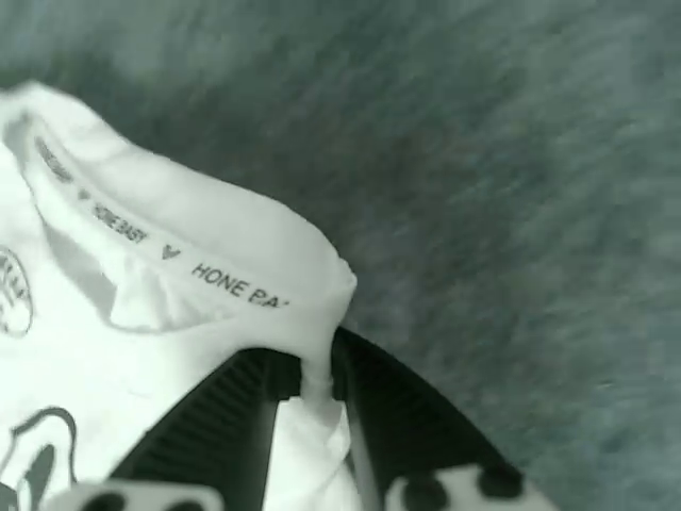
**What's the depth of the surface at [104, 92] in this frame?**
18.5 centimeters

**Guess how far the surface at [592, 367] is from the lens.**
19.1 centimeters

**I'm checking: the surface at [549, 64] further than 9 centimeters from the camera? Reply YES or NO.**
YES

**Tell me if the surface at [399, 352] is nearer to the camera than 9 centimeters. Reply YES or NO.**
NO

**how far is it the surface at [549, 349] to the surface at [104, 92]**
20.0 centimeters

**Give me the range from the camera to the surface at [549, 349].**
19.1 centimeters

